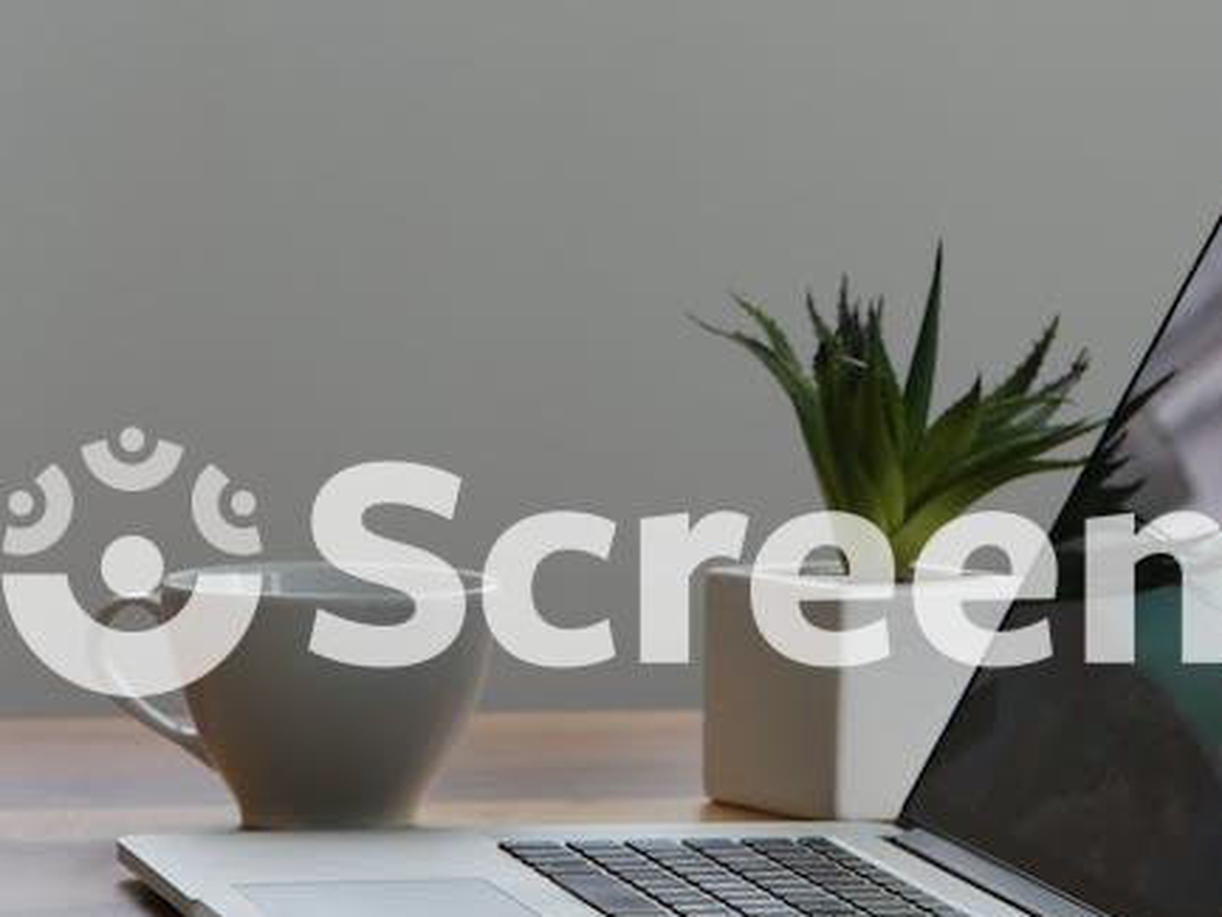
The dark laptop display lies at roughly 1.2 m from the camera.
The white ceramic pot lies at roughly 1.4 m from the camera.
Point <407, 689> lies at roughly 1.3 m from the camera.
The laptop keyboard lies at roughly 1.2 m from the camera.
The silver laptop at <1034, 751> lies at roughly 1.3 m from the camera.
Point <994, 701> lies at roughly 1.3 m from the camera.
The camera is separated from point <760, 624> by 1.4 m.
